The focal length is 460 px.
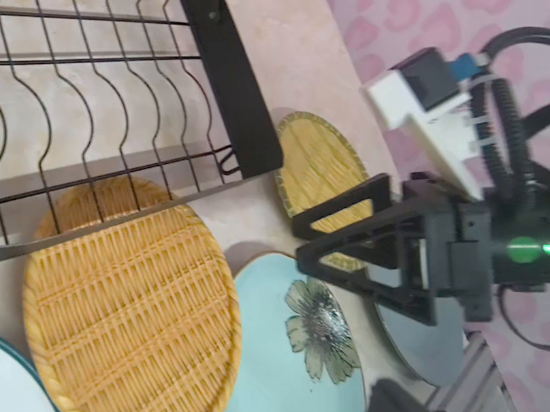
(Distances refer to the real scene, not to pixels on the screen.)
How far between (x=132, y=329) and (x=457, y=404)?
1.682 feet

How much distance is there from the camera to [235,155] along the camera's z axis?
0.447 meters

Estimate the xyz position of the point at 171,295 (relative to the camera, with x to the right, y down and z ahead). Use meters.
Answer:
(-0.080, 0.064, 0.352)

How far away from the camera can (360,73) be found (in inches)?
33.87

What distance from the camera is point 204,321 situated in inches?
14.29

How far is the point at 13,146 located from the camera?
0.288 metres

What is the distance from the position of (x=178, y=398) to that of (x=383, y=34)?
68.7cm

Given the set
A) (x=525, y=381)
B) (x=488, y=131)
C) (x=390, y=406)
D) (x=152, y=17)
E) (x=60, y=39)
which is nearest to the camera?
(x=390, y=406)

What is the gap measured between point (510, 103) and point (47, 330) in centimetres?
29.7

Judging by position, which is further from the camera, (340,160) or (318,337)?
(340,160)

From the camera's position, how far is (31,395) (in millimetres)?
254

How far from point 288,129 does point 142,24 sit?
209mm

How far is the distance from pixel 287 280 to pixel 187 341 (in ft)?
0.490

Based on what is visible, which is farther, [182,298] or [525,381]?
[525,381]

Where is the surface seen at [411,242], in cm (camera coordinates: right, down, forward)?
(7.3, 1.8, 29.9)

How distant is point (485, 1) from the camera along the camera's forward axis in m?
0.749

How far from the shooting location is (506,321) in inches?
31.82

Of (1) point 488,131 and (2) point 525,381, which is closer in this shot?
(1) point 488,131

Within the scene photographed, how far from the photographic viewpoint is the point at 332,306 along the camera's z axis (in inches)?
20.03

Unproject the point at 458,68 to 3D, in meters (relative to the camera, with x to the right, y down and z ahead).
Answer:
(0.105, -0.080, 0.309)

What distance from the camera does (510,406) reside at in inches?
32.40

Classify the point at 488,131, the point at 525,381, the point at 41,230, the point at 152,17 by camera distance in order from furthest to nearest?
the point at 525,381 > the point at 152,17 > the point at 488,131 > the point at 41,230

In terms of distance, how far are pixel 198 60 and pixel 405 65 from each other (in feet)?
0.800
